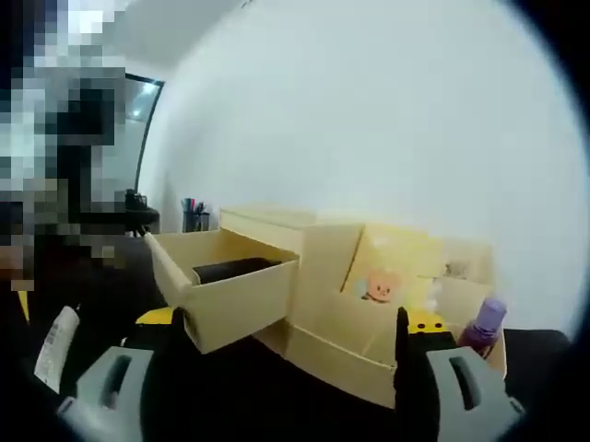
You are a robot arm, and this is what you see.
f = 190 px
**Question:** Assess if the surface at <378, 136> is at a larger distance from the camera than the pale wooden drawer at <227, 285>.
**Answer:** yep

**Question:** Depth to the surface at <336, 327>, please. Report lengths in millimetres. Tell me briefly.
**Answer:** Estimated at 197 mm.

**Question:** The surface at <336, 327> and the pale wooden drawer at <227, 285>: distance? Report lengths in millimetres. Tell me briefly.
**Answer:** Around 157 mm, point to point.

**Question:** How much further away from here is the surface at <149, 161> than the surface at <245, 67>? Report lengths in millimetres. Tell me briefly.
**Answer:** 786 mm, approximately.

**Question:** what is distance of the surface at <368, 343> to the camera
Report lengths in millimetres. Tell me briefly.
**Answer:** 172 mm.

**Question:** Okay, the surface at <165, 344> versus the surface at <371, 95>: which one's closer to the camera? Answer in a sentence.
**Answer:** The surface at <165, 344> is nearer.

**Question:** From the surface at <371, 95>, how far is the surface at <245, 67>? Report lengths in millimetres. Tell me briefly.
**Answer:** Roughly 533 mm.

